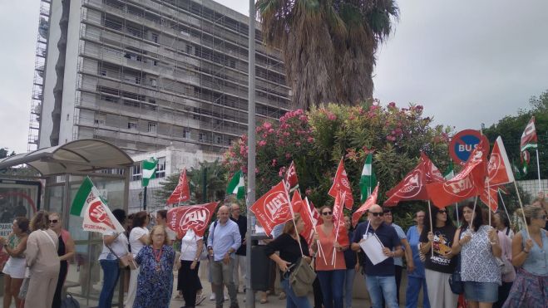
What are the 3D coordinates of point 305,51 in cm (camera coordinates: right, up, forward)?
(101, 331, 1573)

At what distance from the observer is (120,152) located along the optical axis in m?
8.82

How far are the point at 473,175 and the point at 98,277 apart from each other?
6512 mm

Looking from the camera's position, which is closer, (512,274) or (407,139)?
(512,274)

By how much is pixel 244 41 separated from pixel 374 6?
147ft

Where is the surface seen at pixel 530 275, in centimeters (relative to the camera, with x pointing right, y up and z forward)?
(277, -131, 529)

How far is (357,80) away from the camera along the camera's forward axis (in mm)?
16188

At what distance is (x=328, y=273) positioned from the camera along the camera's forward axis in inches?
269

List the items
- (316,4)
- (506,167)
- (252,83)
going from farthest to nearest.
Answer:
(316,4), (252,83), (506,167)

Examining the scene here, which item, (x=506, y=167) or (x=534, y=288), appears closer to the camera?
(x=534, y=288)

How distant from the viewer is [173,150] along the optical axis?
1544 inches

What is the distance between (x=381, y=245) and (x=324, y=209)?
96 centimetres

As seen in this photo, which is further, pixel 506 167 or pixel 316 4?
pixel 316 4

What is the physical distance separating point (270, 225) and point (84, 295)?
159 inches

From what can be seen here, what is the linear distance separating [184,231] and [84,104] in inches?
1687

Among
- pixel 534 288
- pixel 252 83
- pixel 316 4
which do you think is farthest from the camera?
pixel 316 4

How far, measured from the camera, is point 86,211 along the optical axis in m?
6.89

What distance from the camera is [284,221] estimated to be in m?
6.64

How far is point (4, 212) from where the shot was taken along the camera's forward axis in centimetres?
958

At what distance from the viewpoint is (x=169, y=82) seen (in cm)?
5334

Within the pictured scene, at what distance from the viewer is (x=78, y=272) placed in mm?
8727

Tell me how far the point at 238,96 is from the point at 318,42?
144 ft

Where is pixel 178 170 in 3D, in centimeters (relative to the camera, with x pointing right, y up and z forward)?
(-758, -132, 3888)
